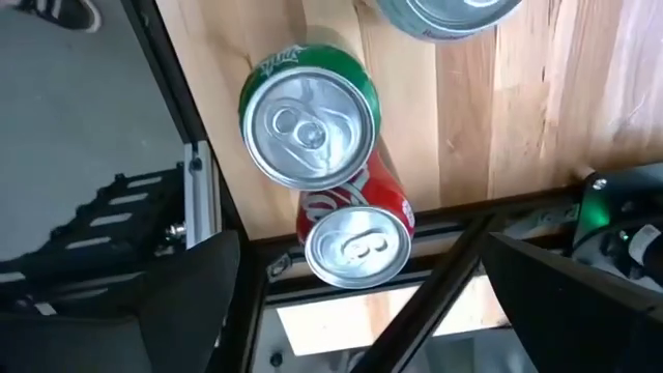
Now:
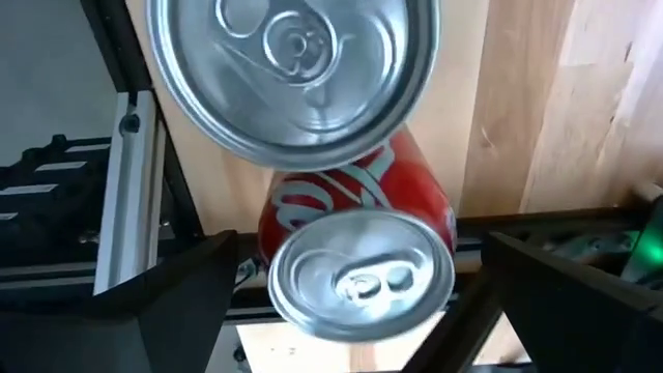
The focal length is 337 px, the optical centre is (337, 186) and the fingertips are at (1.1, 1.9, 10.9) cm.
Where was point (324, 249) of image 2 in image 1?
[335, 230]
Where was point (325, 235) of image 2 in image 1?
[334, 223]
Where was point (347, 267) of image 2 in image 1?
[349, 240]
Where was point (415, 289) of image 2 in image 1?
[390, 250]
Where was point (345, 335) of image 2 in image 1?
[355, 283]
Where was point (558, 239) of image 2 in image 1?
[516, 216]
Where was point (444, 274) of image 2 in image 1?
[405, 239]
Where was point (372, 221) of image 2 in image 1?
[359, 213]
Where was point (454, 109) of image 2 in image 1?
[423, 129]
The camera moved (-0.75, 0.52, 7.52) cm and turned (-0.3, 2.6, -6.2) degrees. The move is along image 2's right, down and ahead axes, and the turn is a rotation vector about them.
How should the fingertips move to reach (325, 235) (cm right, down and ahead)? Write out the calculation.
Match in image 1: (334, 223)
Lens distortion: small, but there's too little parallax to triangulate reliably
Estimated depth ≈ 9.5 cm
Right of the camera = (x − centre x) × depth ÷ focal length = (325 − 337) × 9.5 ÷ 337 = -0.3 cm
Down from the camera = (y − centre y) × depth ÷ focal length = (235 − 186) × 9.5 ÷ 337 = 1.4 cm
From the fingertips = (right, down, depth) − fingertips = (-0.3, 1.4, 9.5) − (1.1, 1.9, 10.9) = (-1.4, -0.5, -1.4) cm
Would closing now pinch that exact spot? yes
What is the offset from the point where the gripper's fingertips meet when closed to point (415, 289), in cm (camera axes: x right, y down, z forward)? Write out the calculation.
Match in image 1: (390, 250)
Lens distortion: small
With the camera's turn undone = (390, 250) rotated by (0.3, -2.6, 6.2) degrees = (367, 252)
Parallax in x = 367 − 415 = -48 px
Pixels from centre = 367 − 337 = 30 px
Depth = (focal length × move right − pixels from centre × move ahead) ÷ parallax = (337 × (-0.75) − 30 × 7.52) ÷ (-48) = (-252.75 − 225.6) ÷ (-48) = -478.35 ÷ (-48) = 10.0 cm
Right of the camera = (x − centre x) × depth ÷ focal length = (415 − 337) × 10.0 ÷ 337 = 2.3 cm
Down from the camera = (y − centre y) × depth ÷ focal length = (289 − 186) × 10.0 ÷ 337 = 3.1 cm
From the fingertips = (right, down, depth) − fingertips = (2.3, 3.1, 10.0) − (1.1, 1.9, 10.9) = (1.2, 1.2, -0.9) cm
Would closing now pinch that exact spot? yes
